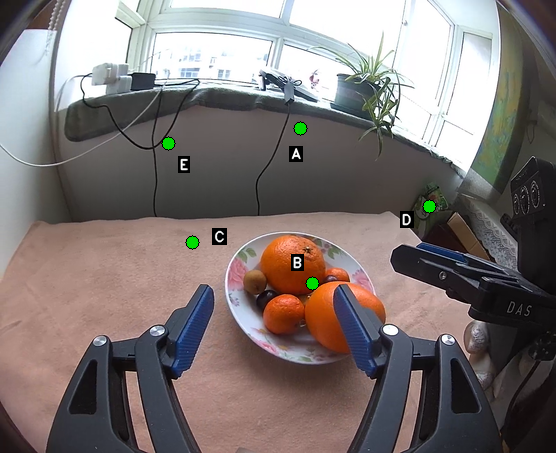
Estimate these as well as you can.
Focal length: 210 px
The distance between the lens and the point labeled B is 8.6 inches.
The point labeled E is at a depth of 13.8 inches.
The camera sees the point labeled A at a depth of 16.6 inches.
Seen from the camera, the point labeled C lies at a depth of 11.1 inches.
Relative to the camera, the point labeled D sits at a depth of 26.8 inches.
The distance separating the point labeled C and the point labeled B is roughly 6.7 inches.
